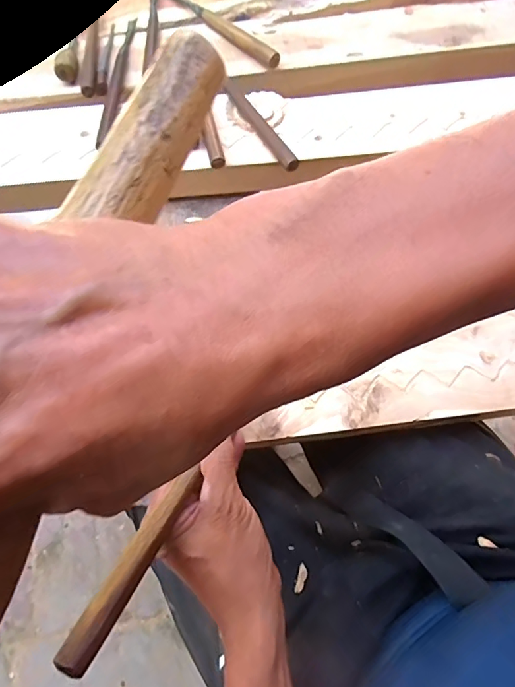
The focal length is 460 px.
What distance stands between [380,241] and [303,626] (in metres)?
0.363

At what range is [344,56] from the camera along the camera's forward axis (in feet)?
1.993

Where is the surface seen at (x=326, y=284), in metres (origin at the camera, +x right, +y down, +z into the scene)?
(0.019, -0.016, 0.124)

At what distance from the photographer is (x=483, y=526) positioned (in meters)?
0.399

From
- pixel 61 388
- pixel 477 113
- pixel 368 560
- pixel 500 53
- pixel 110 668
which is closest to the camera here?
pixel 61 388

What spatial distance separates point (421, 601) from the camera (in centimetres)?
36.8

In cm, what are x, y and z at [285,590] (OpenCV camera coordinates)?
(2.5, 22.3, 41.6)

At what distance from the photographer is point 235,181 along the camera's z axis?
53.9cm

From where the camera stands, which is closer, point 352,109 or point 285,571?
point 285,571

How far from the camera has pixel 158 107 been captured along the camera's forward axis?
166 millimetres

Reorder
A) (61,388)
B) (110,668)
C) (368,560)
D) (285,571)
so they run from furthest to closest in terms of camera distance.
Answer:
(110,668)
(285,571)
(368,560)
(61,388)

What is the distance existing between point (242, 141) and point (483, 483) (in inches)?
17.56

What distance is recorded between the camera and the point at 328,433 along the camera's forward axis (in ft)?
1.342

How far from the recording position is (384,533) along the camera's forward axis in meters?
0.394

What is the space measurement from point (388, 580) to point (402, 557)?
2.1 cm

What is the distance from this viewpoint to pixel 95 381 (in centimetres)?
11.5

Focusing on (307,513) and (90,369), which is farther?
(307,513)

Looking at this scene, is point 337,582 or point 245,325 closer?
point 245,325

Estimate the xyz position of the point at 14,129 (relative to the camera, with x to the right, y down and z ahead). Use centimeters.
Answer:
(-29.3, -25.8, 55.0)

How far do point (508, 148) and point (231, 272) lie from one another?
92 millimetres

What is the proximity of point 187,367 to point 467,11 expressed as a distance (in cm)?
78.1

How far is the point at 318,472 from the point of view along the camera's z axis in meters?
0.524

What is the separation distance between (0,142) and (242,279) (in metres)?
0.561
